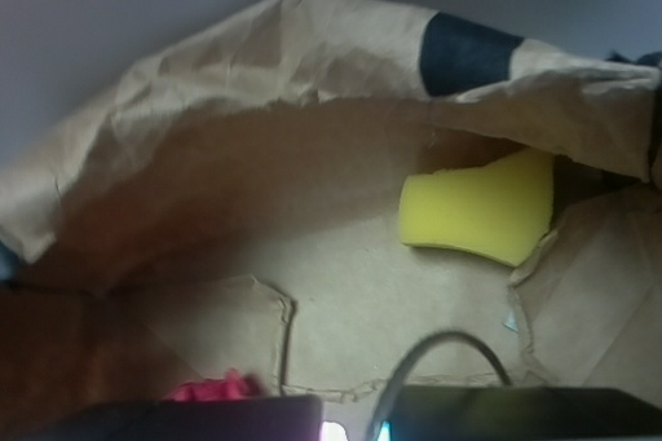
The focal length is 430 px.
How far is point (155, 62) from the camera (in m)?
0.11
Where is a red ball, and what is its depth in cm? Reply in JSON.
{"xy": [217, 386], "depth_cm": 16.1}
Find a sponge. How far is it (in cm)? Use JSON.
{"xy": [479, 206], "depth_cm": 14.9}
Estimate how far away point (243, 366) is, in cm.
19.4
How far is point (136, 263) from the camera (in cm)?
20.1
